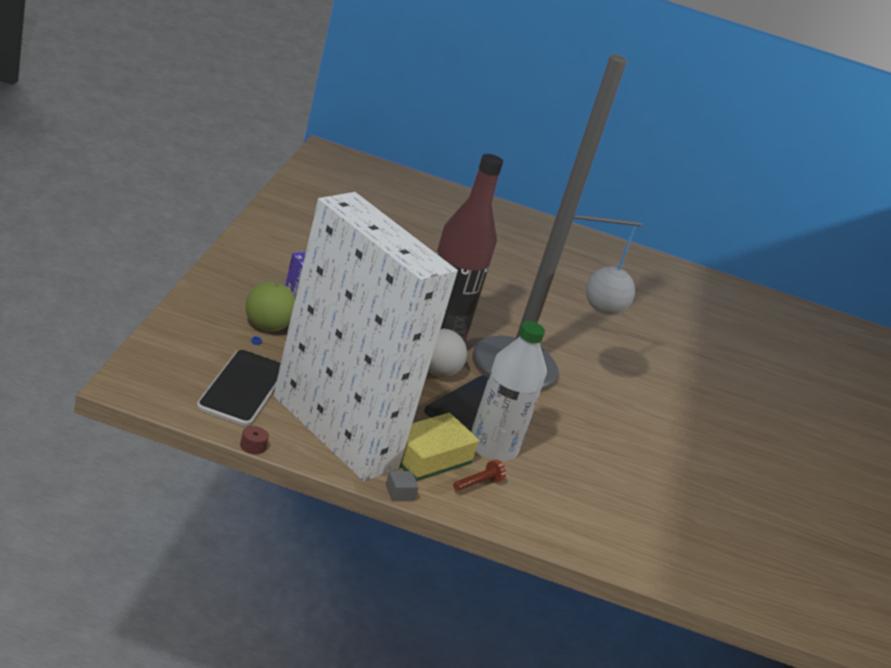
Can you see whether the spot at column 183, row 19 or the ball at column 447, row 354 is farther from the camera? the spot at column 183, row 19
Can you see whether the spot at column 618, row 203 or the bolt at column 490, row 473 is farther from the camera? the spot at column 618, row 203
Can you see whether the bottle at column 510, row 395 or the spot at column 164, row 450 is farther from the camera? the spot at column 164, row 450
